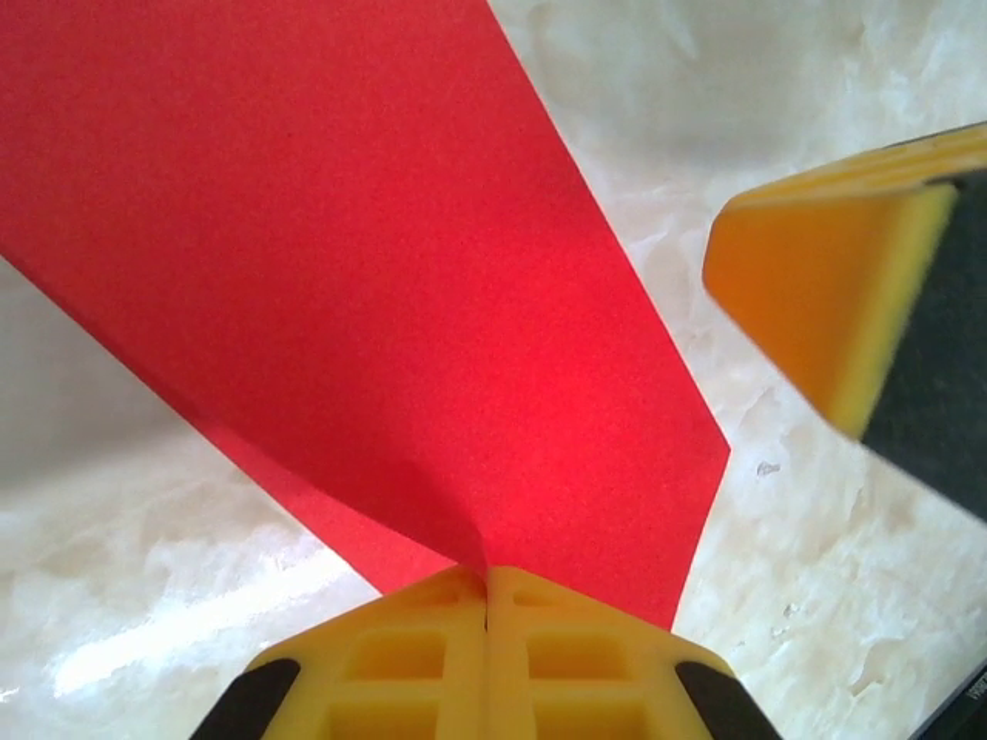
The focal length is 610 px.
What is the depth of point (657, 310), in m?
0.18
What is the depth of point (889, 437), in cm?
7.1
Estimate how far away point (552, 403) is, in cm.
16.6
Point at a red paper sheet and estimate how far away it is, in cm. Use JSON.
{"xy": [316, 211], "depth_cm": 12.5}
